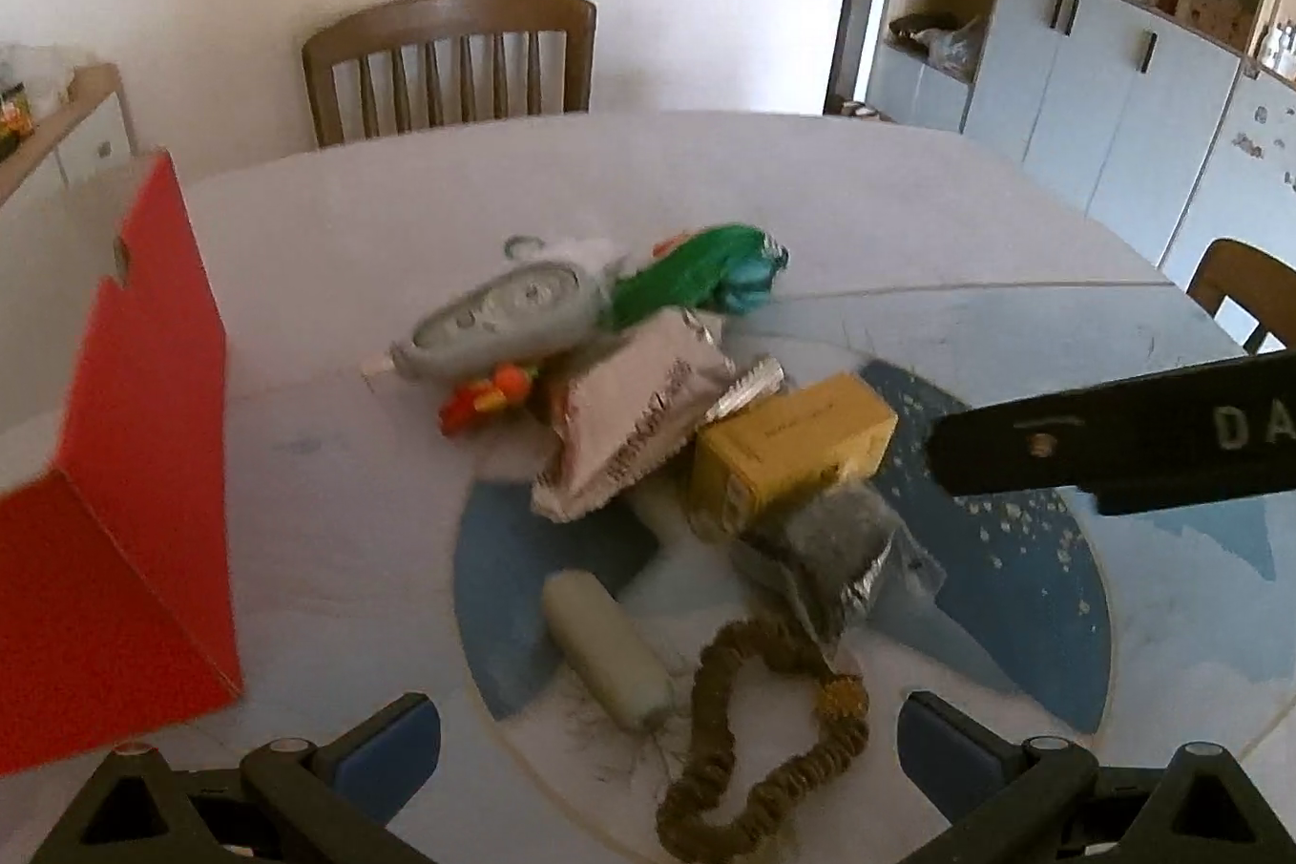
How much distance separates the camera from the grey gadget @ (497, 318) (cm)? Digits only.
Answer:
26.1
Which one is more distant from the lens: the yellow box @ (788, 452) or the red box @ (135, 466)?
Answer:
yellow box
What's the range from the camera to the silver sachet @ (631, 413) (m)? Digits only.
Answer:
0.229
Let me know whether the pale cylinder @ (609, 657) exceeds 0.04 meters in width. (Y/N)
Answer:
N
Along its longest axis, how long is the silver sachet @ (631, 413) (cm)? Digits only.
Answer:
7.2
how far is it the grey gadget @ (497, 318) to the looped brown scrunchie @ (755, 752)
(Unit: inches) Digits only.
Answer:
7.2
